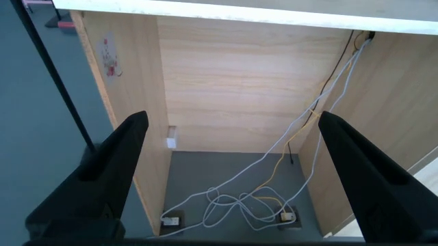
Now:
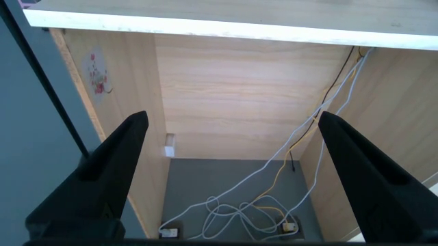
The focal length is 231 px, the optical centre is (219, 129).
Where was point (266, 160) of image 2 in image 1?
[265, 153]
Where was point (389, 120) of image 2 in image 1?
[382, 110]
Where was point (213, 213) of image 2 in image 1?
[213, 203]
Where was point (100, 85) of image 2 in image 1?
[112, 68]
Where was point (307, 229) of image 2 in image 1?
[304, 218]
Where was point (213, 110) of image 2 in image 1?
[214, 102]
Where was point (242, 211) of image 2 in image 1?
[242, 201]
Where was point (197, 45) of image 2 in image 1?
[199, 38]
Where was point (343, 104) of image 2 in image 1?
[339, 97]
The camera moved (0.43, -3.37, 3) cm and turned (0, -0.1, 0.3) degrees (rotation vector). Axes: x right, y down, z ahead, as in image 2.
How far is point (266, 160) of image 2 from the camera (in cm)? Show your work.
Match in image 1: (265, 153)
Lens distortion: small
With the camera's turn undone = (265, 153) rotated by (0, 0.1, -0.3) degrees = (266, 153)
Shift in y = 153 - 160 = -7 px, too small to triangulate
Depth ≈ 115.7 cm
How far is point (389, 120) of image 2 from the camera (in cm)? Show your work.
Match in image 1: (382, 110)
Lens distortion: small
With the camera's turn undone = (382, 110) rotated by (0, 0.1, -0.3) degrees = (383, 109)
Shift in y = 109 - 120 = -11 px
Pixels from centre = 109 - 129 = -20 px
Depth = (focal length · move down - pixels from centre · move ahead) / shift = (231 · (-3.37) - (-20) · 3) / (-11) = (-778.47 - (-60)) / (-11) = -718.47 / (-11) = 65.3 cm
